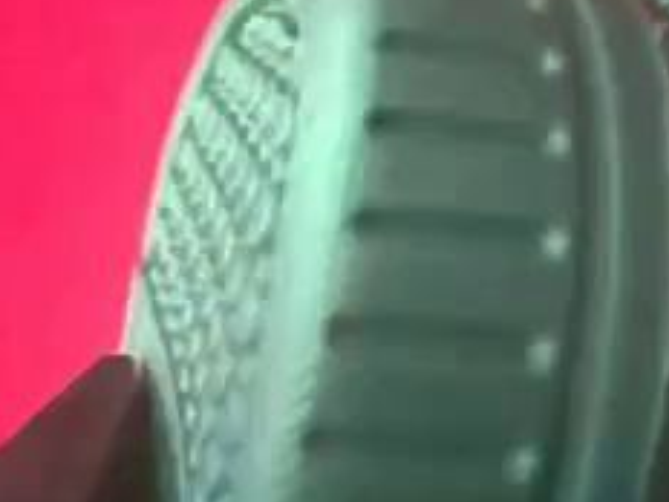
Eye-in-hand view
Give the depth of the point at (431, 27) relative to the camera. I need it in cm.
7.0
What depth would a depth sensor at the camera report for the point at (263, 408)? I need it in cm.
6.7
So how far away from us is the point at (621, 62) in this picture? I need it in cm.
7.3
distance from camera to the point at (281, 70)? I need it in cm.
7.6
